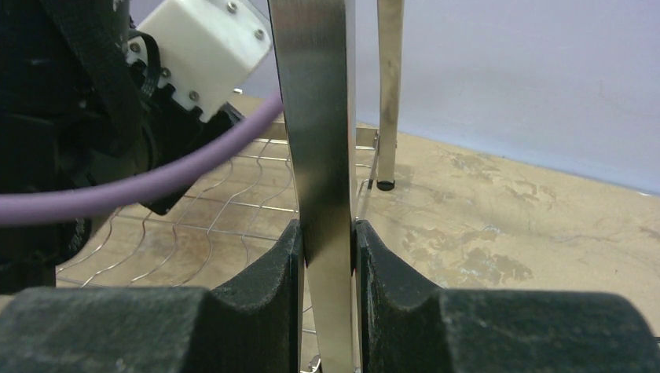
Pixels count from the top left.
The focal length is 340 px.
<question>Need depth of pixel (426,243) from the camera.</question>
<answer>Around 14.3 in.</answer>
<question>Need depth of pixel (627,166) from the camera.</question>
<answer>Around 16.4 in.</answer>
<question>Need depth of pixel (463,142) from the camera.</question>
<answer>Around 20.3 in.</answer>
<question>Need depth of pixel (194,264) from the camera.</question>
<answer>Around 14.4 in.</answer>
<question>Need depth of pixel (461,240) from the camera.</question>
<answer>Around 14.2 in.</answer>
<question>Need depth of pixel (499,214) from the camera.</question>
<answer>Around 15.2 in.</answer>
